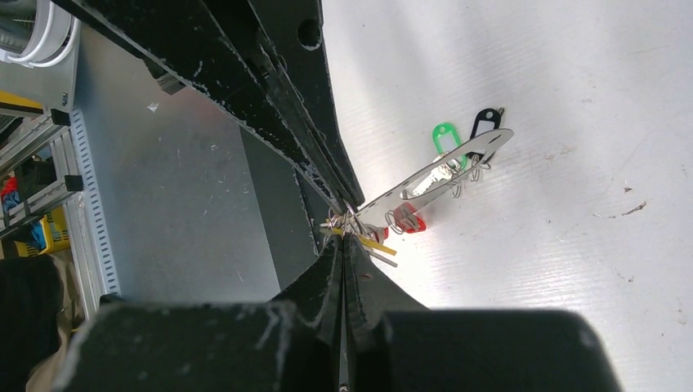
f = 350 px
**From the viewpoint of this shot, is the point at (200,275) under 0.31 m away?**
nope

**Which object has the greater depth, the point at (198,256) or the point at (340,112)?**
point at (198,256)

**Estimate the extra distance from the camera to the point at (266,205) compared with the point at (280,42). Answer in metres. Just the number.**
0.334

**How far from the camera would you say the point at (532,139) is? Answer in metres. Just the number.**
0.304

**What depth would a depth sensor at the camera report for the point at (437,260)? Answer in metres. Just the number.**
0.345

